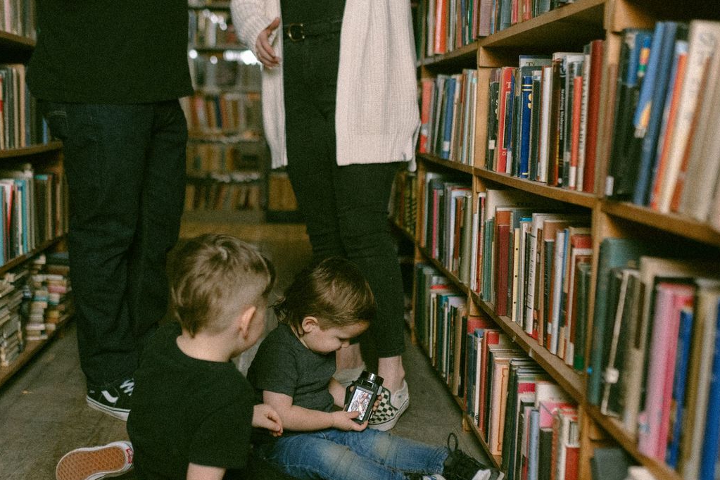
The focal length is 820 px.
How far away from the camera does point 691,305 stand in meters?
1.01

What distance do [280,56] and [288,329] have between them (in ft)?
2.72

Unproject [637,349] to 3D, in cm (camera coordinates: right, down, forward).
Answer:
(37, 15, 111)

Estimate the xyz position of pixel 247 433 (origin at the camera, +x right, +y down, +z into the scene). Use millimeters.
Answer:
(-192, 329, 1376)

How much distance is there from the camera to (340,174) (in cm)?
218

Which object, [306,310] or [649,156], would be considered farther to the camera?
[306,310]

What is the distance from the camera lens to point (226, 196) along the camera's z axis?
6.25 meters

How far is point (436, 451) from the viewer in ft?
6.01

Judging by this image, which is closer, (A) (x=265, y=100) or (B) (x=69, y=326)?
(A) (x=265, y=100)

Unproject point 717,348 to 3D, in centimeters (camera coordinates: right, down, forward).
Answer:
(40, 12, 92)

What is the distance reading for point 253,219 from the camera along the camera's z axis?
6182 mm

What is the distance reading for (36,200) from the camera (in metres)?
2.74

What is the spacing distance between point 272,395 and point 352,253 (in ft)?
1.83

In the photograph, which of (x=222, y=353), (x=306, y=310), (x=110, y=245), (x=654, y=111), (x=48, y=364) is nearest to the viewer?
(x=654, y=111)

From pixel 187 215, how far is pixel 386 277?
423cm

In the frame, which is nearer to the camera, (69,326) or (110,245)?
(110,245)

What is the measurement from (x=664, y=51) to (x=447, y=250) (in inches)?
58.0

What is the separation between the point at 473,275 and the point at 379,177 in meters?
0.36

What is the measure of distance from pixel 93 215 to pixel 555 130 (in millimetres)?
1166

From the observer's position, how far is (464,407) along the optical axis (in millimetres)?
2170

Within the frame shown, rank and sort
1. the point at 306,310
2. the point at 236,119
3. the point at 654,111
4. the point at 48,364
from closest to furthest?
the point at 654,111 < the point at 306,310 < the point at 48,364 < the point at 236,119

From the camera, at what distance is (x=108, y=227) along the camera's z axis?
209cm

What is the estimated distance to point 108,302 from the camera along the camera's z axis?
213 cm
